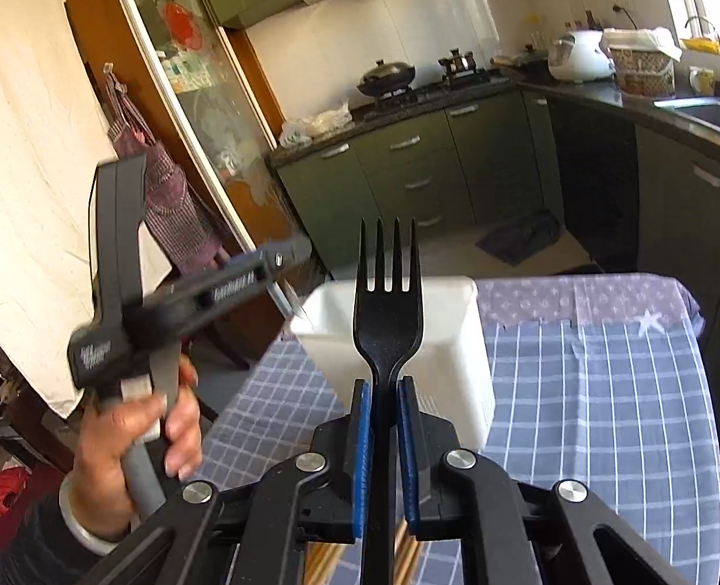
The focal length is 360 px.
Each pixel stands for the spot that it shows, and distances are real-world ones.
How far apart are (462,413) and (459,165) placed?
5.369 ft

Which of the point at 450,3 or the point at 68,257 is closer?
the point at 68,257

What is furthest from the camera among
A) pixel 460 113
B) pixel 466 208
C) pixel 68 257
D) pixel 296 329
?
pixel 466 208

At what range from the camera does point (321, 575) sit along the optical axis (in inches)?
9.84

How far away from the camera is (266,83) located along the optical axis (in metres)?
1.898

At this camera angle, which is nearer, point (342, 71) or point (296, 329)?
point (296, 329)

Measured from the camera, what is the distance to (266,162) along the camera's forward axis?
5.611 ft

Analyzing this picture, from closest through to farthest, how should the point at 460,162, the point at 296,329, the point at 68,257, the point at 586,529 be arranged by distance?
the point at 586,529, the point at 296,329, the point at 68,257, the point at 460,162

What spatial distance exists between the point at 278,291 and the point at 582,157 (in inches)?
51.32

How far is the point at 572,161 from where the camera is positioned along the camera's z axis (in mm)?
1197

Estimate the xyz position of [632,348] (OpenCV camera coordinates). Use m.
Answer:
(0.291, 0.057, 0.303)

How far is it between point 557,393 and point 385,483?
0.940ft

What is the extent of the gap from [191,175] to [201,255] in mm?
311

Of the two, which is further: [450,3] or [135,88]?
[450,3]

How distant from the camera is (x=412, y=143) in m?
1.616

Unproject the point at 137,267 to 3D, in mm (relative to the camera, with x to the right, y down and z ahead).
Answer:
(-117, -14, 163)

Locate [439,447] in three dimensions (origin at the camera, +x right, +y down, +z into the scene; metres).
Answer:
(0.020, 0.040, 0.085)

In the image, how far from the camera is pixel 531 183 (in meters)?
1.699

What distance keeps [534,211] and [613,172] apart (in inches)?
35.73

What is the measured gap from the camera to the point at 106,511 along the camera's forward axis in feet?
0.494

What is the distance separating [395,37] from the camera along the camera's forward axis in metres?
1.731

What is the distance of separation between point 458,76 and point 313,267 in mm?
1311

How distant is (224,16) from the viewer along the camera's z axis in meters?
1.371
